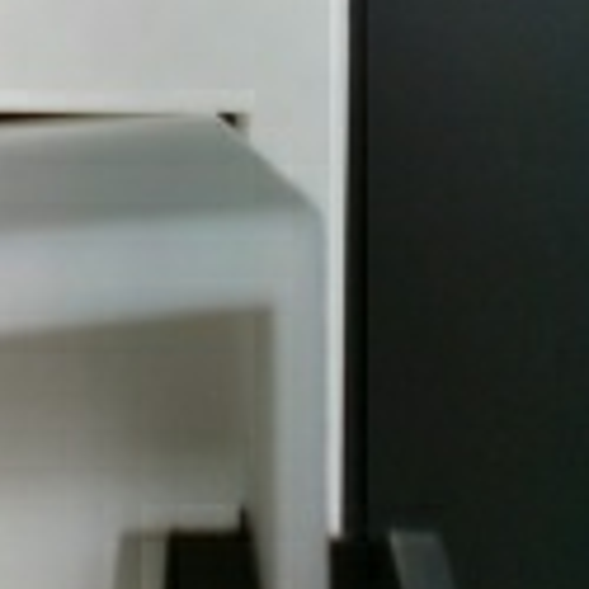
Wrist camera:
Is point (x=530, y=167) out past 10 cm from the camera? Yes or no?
Yes.
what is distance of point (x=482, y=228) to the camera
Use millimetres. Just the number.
190
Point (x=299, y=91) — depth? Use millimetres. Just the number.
148
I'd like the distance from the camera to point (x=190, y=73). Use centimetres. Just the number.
14.3
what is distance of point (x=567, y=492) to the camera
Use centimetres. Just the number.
20.2
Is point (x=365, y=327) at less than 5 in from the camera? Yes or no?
No.
